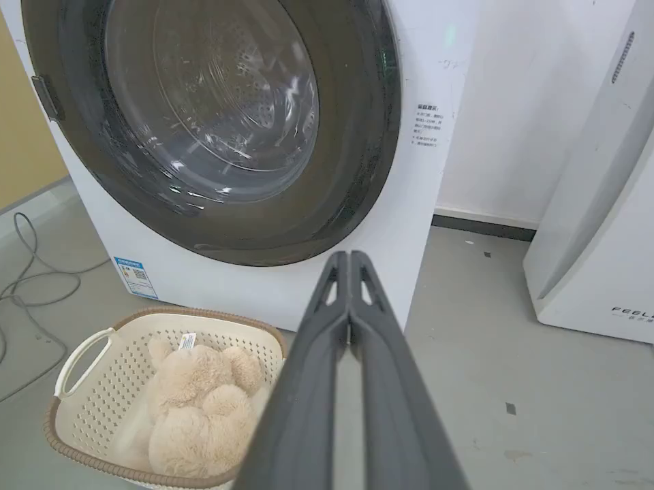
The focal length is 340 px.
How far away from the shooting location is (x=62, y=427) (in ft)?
1.443

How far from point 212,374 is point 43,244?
801 millimetres

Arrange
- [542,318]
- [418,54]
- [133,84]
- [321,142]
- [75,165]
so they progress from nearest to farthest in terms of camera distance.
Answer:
[418,54], [321,142], [133,84], [75,165], [542,318]

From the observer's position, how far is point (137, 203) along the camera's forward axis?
53.5 cm

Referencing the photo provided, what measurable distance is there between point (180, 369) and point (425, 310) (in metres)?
0.519

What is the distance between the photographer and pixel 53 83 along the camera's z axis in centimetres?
44.2

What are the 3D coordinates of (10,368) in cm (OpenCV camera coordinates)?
(-61.6, 24.1, 65.6)

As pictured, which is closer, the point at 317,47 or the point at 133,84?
the point at 317,47

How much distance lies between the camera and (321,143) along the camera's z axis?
398 millimetres

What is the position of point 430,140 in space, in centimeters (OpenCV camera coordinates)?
(12.0, -12.1, 37.9)

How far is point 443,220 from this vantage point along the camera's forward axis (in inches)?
39.44

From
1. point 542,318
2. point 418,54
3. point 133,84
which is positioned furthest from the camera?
point 542,318

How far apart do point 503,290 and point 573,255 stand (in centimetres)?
21.3

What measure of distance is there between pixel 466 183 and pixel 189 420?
2.752 feet

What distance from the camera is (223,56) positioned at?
1.452 ft

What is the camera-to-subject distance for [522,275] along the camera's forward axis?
0.854 meters

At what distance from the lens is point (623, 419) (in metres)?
0.558

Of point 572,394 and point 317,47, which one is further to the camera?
point 572,394

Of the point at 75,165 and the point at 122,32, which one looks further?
the point at 75,165

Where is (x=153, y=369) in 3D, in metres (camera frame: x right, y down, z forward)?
(-0.304, 0.219, 0.600)

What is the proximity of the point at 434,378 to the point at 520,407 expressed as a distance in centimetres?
15.8

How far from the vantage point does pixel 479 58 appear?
0.736 metres

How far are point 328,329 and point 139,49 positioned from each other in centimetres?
54.1
